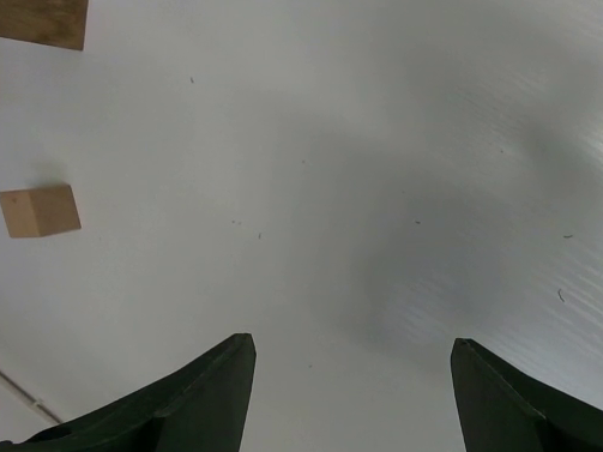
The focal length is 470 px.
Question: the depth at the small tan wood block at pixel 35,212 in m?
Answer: Roughly 0.288 m

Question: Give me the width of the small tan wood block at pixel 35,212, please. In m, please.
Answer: Roughly 0.029 m

